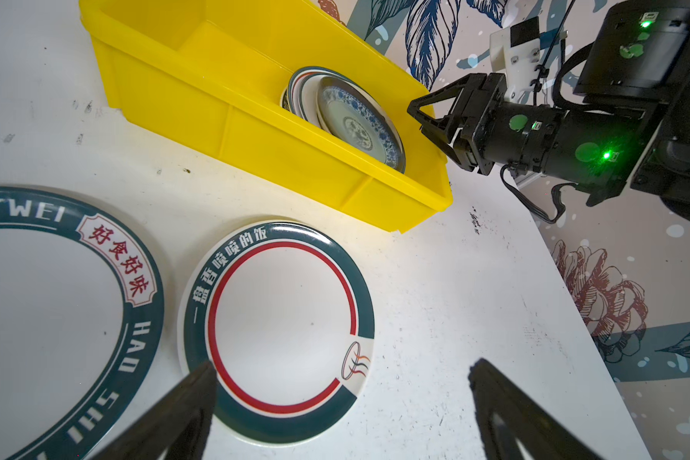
Input: If you covered the right half of this photo with your hand, would most of the larger plate located at (36, 318) still be visible? Format: JSON
Output: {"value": "yes"}
Input: Someone directly behind the camera, looking where it looks, wants to face the larger plate located at (36, 318). Should they turn right or left? Format: JSON
Output: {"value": "left"}
